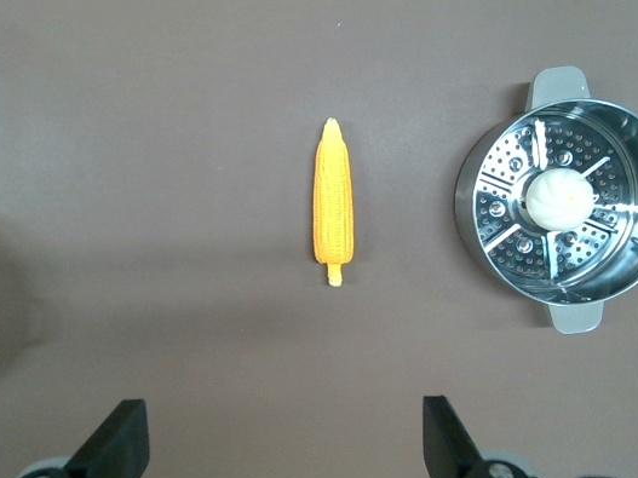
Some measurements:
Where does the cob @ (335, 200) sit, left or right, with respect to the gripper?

right

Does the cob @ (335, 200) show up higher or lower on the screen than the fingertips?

higher

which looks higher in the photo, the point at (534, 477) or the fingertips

the fingertips

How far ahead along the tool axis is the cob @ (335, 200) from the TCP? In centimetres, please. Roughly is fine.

41

